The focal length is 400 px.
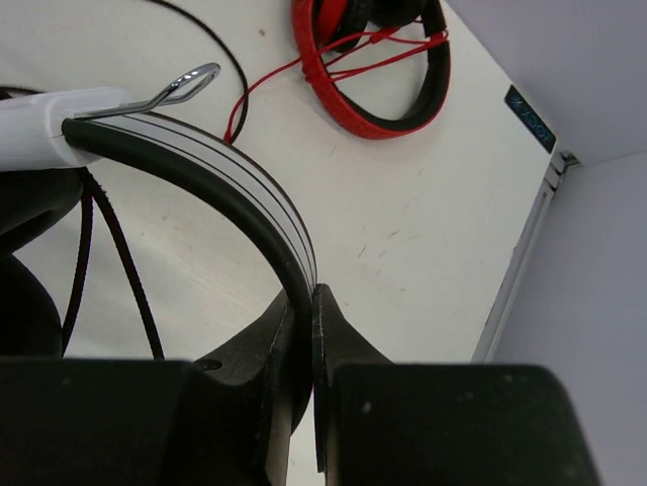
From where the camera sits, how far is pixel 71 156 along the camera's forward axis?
3.74 inches

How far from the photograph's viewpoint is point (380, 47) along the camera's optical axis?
42.6 cm

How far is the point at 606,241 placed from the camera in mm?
485

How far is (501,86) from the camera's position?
1.685ft

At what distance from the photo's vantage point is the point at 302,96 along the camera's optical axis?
15.08 inches

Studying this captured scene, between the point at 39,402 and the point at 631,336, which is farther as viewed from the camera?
the point at 631,336

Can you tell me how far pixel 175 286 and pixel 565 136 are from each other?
21.99 inches

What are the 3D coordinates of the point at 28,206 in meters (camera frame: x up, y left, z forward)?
(0.013, 0.090, 0.119)

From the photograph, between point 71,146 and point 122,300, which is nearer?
point 71,146

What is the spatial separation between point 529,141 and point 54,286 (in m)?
0.560

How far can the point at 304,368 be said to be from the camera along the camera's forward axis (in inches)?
2.88

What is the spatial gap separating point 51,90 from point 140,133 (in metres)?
0.267

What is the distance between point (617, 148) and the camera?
0.536 meters

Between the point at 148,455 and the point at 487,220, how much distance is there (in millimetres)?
504

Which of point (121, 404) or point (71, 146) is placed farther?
point (71, 146)

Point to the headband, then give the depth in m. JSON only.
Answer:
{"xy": [217, 182], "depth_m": 0.095}

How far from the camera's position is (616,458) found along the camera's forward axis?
357mm

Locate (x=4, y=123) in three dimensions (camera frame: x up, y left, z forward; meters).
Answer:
(0.030, 0.076, 0.094)
